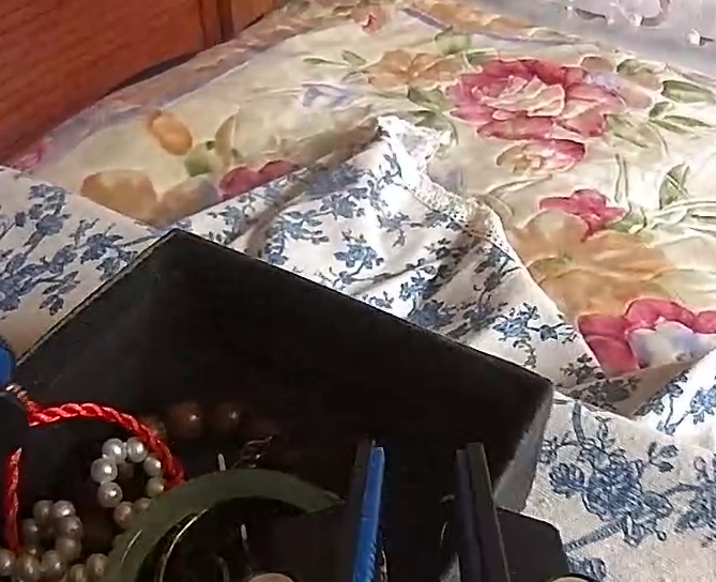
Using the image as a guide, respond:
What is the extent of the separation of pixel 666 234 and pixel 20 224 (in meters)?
0.673

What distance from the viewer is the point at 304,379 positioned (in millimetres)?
193

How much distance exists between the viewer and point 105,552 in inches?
6.61

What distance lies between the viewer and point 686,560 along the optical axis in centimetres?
16.4

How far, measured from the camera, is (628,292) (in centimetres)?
63.9

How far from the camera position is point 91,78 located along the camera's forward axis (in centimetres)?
104.6

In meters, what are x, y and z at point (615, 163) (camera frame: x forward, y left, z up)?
(0.840, -0.349, 0.177)

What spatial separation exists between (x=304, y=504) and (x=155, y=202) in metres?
0.683

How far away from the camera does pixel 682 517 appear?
6.87 inches

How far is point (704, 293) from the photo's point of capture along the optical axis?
24.97 inches

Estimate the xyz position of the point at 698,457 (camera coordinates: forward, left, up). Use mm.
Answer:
(187, -109, -54)

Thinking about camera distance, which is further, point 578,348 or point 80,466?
point 578,348

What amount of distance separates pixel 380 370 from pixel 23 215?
24.9 cm

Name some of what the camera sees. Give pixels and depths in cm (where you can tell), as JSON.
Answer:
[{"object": "red cord", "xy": [70, 412]}, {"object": "black jewelry box", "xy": [253, 320], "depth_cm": 19.6}, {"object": "green bangle", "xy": [199, 502]}]

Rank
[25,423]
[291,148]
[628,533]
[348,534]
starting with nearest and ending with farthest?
[348,534], [25,423], [628,533], [291,148]

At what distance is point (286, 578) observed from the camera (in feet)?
0.266

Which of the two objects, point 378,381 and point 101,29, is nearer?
point 378,381

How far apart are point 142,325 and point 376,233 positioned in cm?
51.3
